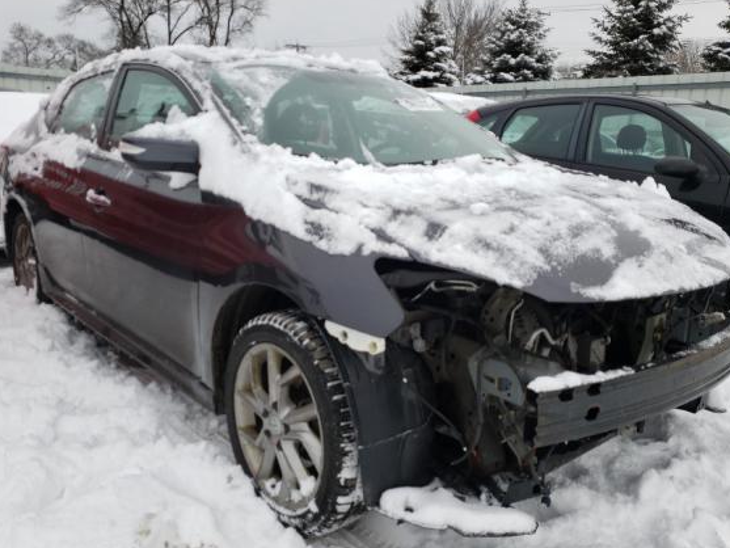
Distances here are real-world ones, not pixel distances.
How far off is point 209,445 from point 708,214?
3.33m

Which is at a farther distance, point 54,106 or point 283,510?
point 54,106

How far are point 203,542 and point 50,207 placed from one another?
244 centimetres

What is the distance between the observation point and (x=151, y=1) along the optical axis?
129 ft

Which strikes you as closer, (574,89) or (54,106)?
(54,106)

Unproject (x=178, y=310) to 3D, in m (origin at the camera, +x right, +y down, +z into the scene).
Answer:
(-0.75, 0.15, 2.68)

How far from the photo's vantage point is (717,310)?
2607mm

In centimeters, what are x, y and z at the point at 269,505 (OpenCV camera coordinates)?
(-33, 81, 231)

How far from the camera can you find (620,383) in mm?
1876

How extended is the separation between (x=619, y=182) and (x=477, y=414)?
1.49 meters

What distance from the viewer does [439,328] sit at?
6.80 feet

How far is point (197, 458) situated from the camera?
2590 millimetres

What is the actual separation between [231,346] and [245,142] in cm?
76

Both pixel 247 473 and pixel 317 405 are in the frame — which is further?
pixel 247 473

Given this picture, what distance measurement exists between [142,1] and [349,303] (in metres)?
42.4

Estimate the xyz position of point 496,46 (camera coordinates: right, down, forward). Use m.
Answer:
(5.28, -9.16, 26.74)

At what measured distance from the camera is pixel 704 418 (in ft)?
9.67

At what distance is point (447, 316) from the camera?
2056 mm

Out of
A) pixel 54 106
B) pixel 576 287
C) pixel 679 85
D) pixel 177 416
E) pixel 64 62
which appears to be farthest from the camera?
pixel 64 62

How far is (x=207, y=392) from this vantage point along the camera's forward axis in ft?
8.59

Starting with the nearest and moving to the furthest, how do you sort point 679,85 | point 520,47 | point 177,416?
point 177,416
point 679,85
point 520,47

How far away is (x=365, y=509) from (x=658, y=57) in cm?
2681

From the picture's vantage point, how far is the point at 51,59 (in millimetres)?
55635
